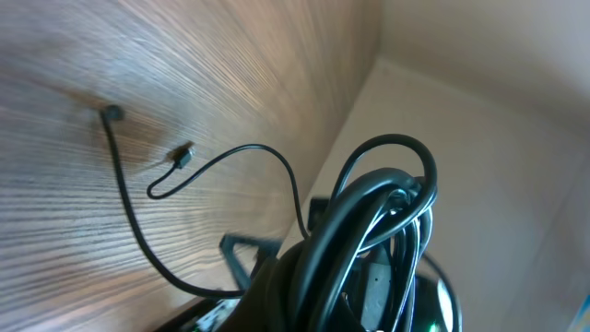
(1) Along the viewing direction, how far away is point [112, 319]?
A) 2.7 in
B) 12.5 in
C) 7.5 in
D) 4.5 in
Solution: B)
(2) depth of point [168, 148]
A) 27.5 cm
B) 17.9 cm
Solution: A)
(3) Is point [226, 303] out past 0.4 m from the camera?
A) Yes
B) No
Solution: A)
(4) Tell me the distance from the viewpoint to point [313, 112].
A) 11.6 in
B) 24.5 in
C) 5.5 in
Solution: B)
